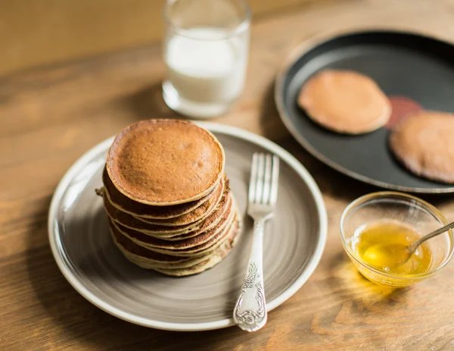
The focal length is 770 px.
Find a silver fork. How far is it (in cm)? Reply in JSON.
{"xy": [260, 214], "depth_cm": 68.8}
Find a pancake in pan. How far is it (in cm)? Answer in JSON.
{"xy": [345, 101], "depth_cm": 82.2}
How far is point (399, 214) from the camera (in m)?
0.69
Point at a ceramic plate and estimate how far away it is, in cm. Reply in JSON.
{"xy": [203, 288], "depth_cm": 63.5}
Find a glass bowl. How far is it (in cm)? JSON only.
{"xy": [405, 216], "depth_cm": 69.2}
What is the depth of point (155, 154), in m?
0.62
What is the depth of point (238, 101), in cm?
83.6
